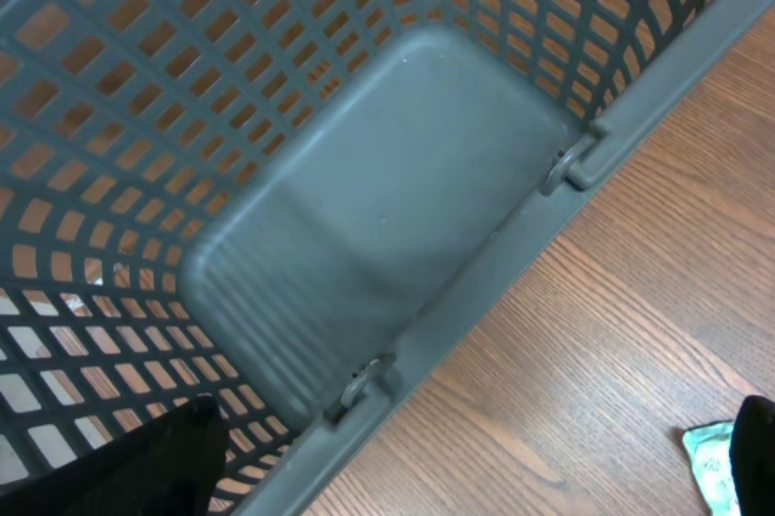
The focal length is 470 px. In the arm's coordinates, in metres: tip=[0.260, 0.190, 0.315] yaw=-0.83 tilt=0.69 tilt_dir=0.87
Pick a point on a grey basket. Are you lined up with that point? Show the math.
Grey basket: pixel (296, 171)
Going straight down, the gripper lands at: (494, 383)
Error right in the picture ~ -0.186 m
Error up in the picture ~ 0.196 m
Picture right, in the arm's axes = (cos(yaw), sin(yaw)) = (cos(-0.83), sin(-0.83)) = (0.675, -0.738)
Picture up, in the arm's axes = (-sin(yaw), cos(yaw)) = (0.738, 0.675)
Move = error right * picture right + error up * picture up = -0.186 * (0.675, -0.738) + 0.196 * (0.738, 0.675) = (0.019, 0.270) m
New position = tip + move = (0.260, 0.190) + (0.019, 0.270) = (0.279, 0.460) m
Length of the move = sqrt(0.019**2 + 0.270**2) = 0.271 m
Lined up (within 0.02 m)? 0.271 >= 0.02, so no
